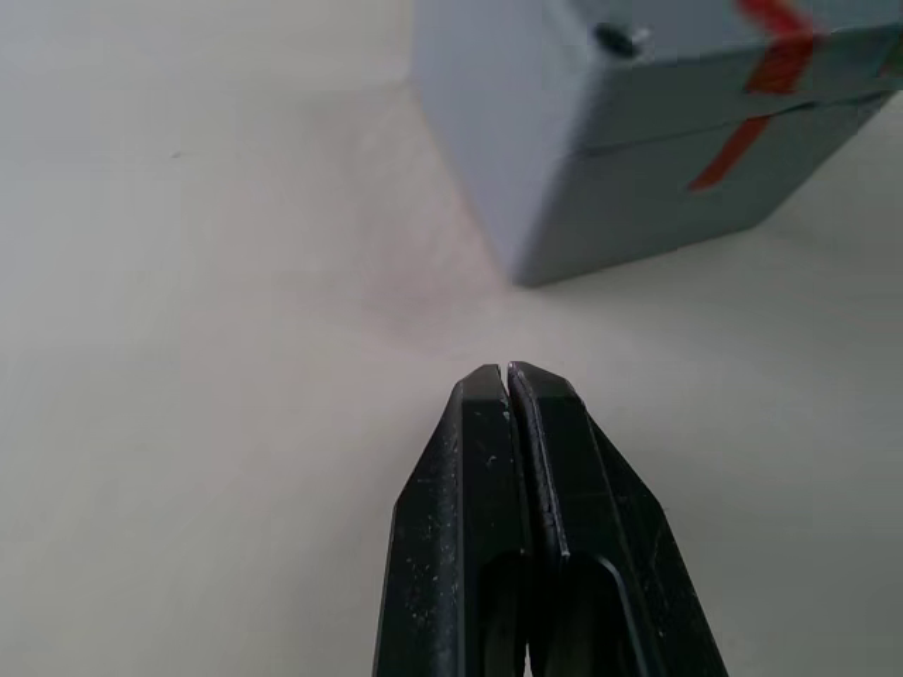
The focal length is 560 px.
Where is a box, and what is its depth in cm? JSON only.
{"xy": [613, 133], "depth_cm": 8.4}
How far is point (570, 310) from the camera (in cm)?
12.5
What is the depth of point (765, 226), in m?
0.141
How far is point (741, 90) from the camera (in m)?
0.084
